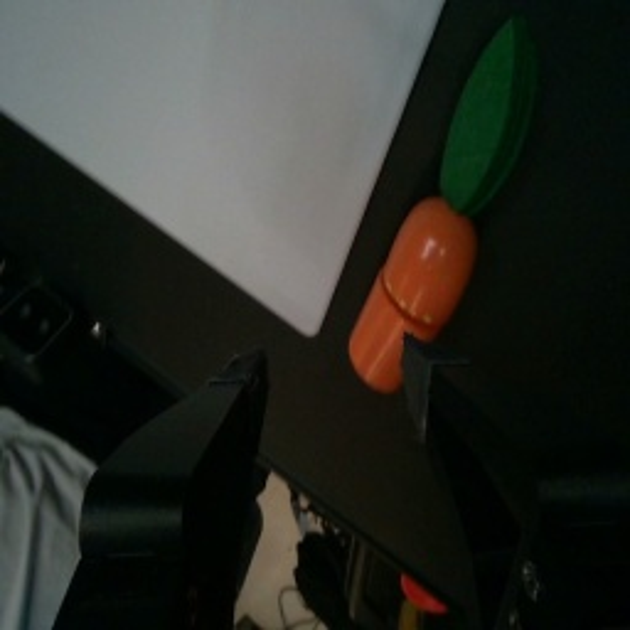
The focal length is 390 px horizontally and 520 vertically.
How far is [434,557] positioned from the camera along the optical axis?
0.25 m

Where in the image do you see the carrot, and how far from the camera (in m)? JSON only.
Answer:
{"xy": [417, 286], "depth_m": 0.168}

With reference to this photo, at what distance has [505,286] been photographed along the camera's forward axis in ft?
0.58

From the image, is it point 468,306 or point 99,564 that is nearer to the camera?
point 99,564

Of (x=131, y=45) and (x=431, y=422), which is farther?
(x=131, y=45)

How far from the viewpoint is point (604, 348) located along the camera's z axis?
0.17 meters

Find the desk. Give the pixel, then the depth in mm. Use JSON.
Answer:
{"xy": [550, 247], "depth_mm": 164}

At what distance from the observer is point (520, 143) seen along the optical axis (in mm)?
149

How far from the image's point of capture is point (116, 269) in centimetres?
27.6

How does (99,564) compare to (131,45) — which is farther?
(131,45)

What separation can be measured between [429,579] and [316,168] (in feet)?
0.71

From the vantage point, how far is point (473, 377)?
10.7 cm

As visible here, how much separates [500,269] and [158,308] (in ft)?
0.72

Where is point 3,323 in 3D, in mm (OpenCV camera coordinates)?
(-241, 6, 295)

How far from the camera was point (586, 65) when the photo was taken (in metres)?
0.14

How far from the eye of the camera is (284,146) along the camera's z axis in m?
0.20

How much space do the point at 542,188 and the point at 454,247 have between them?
0.04m

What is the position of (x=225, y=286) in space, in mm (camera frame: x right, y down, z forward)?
(-57, -12, 242)

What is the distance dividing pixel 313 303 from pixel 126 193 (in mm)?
134

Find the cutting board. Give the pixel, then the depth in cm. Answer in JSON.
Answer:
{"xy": [222, 124], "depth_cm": 20.4}
